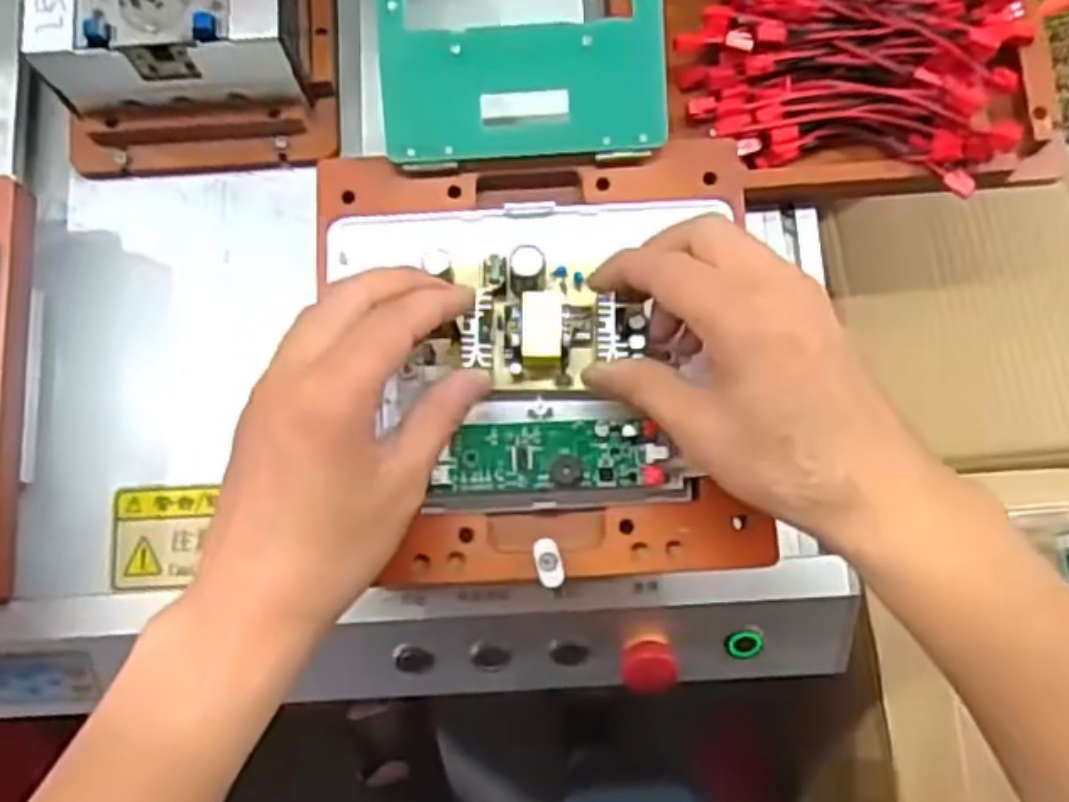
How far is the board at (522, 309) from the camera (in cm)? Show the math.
Edges: (431, 332), (644, 354)
Actual size: about 9.3 cm
Size in pixels = sqrt((644 - 431)^2 + (354 - 332)^2) = 214 px
Focal length: about 950 px
Depth = focal length * actual size / size in pixels = 950 * 9.3 / 214 = 41.3 cm
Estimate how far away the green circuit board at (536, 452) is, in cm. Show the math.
Edges: (441, 459), (672, 453)
Actual size: about 10.0 cm
Size in pixels = sqrt((672 - 441)^2 + (459 - 453)^2) = 231 px
Depth = focal length * actual size / size in pixels = 950 * 10.0 / 231 = 41.1 cm
